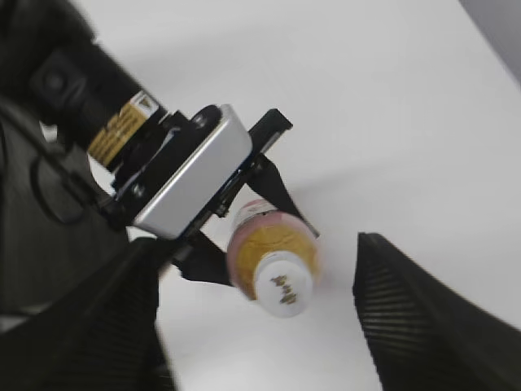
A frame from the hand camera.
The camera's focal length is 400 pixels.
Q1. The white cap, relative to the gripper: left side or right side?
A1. right

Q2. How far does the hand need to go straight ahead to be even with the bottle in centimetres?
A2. 7.0

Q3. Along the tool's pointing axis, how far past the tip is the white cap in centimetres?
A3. 5.6

